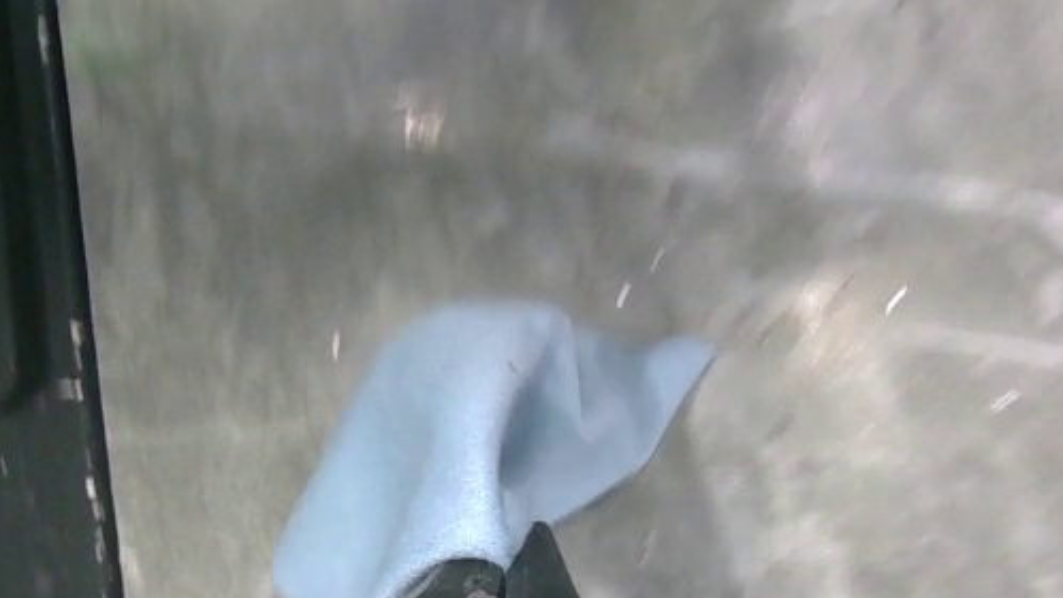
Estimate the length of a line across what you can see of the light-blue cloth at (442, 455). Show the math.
Real span ~ 9.5 cm
Opposite edges: (273, 577), (608, 337)
Span in pixels = sqrt((608 - 273)**2 + (577 - 337)**2) = 412 px
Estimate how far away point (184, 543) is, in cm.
22.2
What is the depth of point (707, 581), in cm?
19.9
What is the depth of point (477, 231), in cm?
20.9
